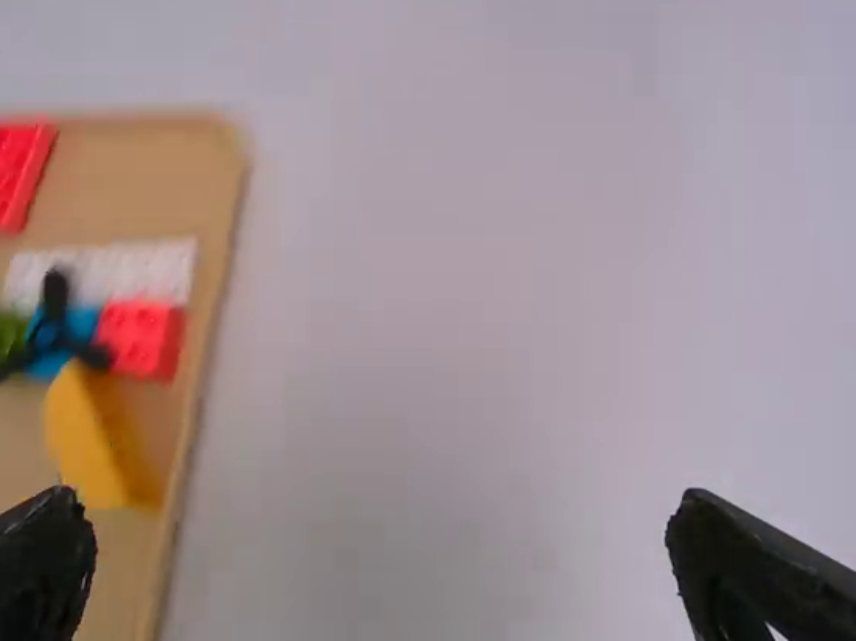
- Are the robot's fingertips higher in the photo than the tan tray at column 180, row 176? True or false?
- False.
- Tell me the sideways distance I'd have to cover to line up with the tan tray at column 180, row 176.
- 3.8 in to the left.
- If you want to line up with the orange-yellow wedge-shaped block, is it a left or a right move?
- Left.
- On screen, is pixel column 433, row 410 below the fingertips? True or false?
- False.
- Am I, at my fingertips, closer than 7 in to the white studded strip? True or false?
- False.
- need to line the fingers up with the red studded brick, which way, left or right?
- Left.
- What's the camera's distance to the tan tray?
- 12.0 in.
